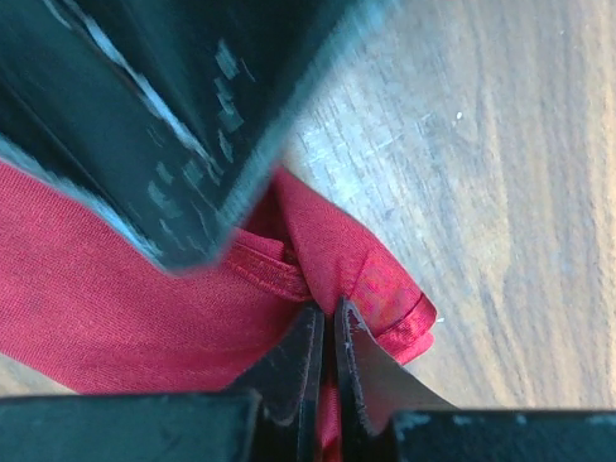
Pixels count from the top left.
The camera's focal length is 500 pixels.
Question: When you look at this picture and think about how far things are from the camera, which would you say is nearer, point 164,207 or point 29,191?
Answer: point 164,207

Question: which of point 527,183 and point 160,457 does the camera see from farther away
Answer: point 527,183

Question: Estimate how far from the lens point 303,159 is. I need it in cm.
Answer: 14.2

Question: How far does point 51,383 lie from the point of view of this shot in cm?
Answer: 15.0

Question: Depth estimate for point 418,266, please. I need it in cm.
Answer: 15.7

